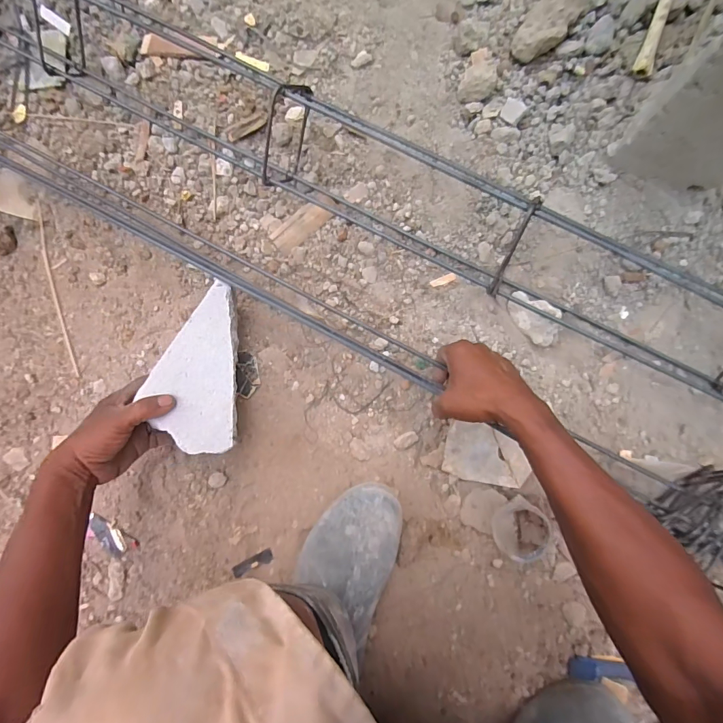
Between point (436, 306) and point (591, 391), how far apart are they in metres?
0.244

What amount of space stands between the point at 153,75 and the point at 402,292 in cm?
48.7

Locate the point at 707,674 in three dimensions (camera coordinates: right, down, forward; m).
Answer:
(0.216, 0.196, 0.237)

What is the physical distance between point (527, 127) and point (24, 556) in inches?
29.37

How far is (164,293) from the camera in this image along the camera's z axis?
1.890 ft

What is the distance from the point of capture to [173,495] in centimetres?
54.7

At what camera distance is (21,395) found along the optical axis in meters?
0.567

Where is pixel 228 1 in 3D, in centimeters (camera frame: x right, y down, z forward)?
(-19.6, -53.0, 58.9)

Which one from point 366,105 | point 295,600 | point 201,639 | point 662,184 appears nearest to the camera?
point 201,639

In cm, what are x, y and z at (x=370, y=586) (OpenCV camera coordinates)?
(1.1, 27.4, 46.9)

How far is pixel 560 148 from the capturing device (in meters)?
0.522

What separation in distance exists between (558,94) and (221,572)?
2.610 ft

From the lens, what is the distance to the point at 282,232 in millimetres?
568

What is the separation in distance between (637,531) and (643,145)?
0.445 meters

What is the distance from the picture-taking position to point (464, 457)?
0.528 m

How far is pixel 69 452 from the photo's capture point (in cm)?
40.4

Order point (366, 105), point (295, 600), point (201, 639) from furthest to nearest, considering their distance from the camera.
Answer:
point (366, 105) > point (295, 600) > point (201, 639)

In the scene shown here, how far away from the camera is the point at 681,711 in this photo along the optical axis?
0.793 ft

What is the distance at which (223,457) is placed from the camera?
1.814 ft

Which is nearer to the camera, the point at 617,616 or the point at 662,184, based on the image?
the point at 617,616

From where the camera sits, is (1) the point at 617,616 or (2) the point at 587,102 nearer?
(1) the point at 617,616

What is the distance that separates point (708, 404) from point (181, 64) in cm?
88.7
